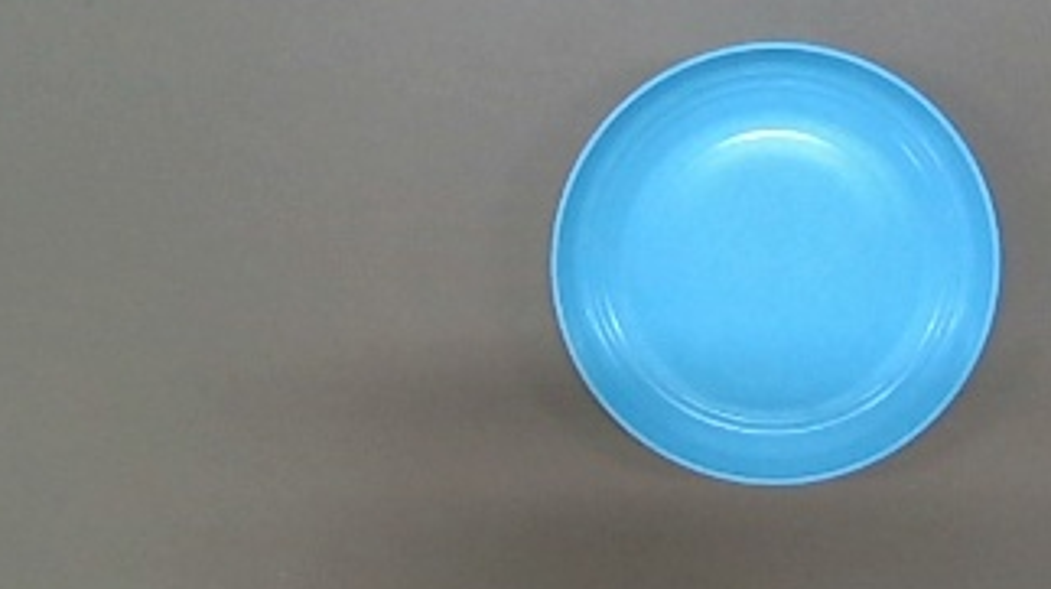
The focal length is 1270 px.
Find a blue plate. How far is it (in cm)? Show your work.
Pixel: (776, 222)
Edges: (551, 263), (997, 263)
Size in the image = 997 - 551 = 446 px
True size ≈ 19.6 cm
Distance = focal length * true size / size in the image = 1270 * 19.6 / 446 = 55.8 cm
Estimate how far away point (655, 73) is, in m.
0.57
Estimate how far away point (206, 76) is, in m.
0.57
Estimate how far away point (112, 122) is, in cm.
57.6
